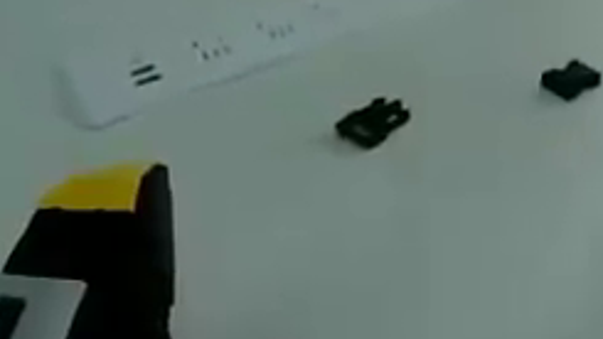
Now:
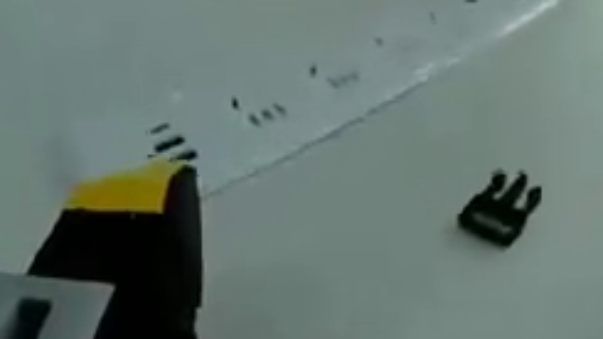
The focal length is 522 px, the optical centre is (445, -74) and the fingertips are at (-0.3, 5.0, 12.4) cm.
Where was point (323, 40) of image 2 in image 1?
[317, 21]
